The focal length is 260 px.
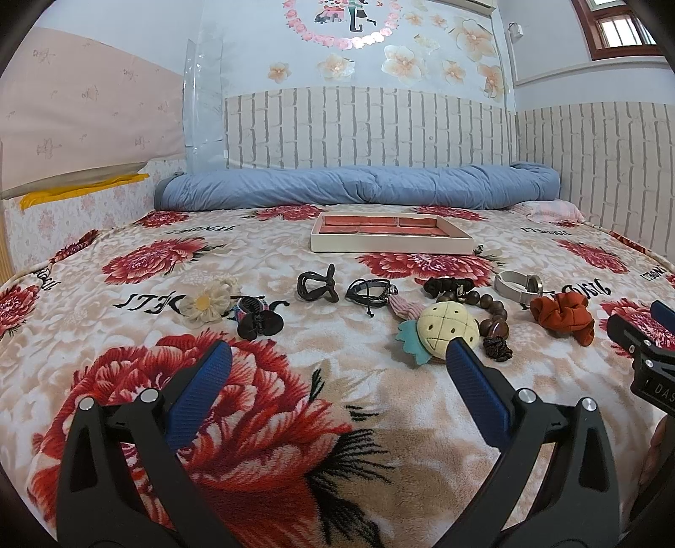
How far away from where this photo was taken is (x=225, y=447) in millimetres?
124

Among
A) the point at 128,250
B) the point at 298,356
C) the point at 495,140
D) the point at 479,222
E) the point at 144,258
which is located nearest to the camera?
the point at 298,356

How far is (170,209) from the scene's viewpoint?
100.4cm

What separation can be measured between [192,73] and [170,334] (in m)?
1.629

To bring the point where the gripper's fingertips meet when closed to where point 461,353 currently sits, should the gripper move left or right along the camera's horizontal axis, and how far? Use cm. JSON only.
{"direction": "right", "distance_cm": 5.2}

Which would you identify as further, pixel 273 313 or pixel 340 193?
pixel 340 193

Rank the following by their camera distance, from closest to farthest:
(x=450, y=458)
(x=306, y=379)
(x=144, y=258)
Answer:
(x=450, y=458) < (x=306, y=379) < (x=144, y=258)

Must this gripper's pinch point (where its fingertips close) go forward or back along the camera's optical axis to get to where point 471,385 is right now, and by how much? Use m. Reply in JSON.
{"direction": "back", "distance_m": 0.047}

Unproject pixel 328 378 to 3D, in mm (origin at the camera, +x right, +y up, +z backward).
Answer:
(-8, -89, -198)

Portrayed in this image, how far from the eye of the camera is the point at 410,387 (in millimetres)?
180

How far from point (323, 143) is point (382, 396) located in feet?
4.597

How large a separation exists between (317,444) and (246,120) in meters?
1.556

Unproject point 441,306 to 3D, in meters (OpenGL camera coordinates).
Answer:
(0.095, -0.035, -0.225)

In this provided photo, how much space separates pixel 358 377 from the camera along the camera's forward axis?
198 mm

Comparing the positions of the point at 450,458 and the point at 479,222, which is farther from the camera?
the point at 479,222

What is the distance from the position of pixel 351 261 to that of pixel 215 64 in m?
1.562

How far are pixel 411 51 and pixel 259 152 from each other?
1107 millimetres

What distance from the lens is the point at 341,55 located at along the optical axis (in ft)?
3.660

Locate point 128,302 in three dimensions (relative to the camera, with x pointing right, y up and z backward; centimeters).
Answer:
(-31.8, -5.2, -30.0)

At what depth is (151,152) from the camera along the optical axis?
902 mm

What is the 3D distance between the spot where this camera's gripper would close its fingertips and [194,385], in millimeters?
75

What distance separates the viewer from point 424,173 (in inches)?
42.42

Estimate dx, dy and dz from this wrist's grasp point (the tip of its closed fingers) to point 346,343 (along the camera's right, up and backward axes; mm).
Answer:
(9, -38, -114)

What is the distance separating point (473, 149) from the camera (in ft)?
4.376

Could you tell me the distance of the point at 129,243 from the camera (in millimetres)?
615

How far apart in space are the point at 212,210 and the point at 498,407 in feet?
3.823

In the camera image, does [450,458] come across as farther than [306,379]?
No
